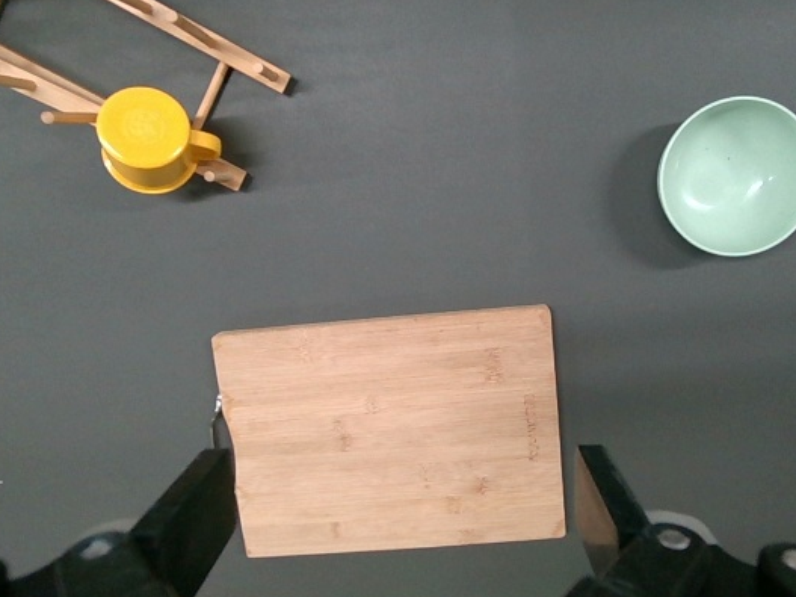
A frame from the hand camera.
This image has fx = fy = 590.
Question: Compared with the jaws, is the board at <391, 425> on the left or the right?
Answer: Left

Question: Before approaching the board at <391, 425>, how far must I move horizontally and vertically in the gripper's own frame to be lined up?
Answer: 42 mm to the left; 132 mm down

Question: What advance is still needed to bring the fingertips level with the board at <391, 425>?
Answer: 400 mm

